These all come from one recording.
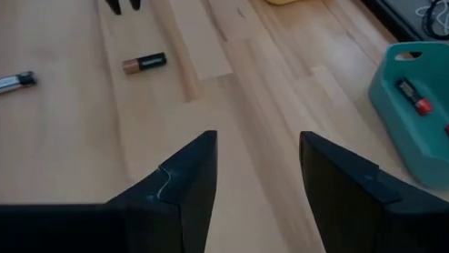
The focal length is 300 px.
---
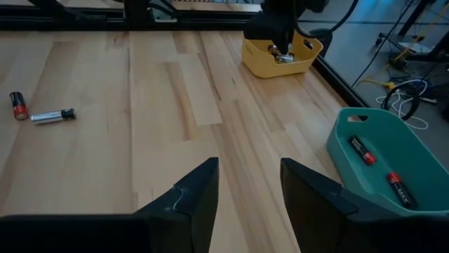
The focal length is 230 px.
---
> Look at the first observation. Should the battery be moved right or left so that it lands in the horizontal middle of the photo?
right
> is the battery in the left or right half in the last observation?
left
